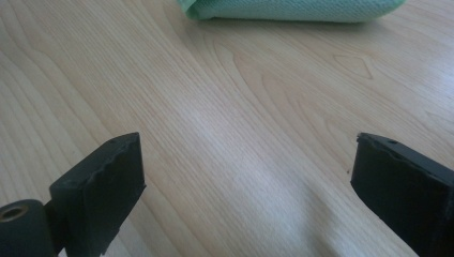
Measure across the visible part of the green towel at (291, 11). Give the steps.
Actual span ≈ 15.0 cm
Edge pixels: (183, 11), (391, 11)
Span in the image = 391 − 183 = 208 px
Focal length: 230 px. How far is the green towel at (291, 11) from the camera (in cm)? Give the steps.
Distance = focal length × actual span ÷ span in the image = 230 × 15.0 ÷ 208 = 16.6 cm
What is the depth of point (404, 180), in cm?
7.0
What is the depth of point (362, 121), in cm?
14.5
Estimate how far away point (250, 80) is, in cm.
16.6
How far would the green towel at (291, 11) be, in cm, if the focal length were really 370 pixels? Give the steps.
Distance = focal length × actual span ÷ span in the image = 370 × 15.0 ÷ 208 = 26.7 cm
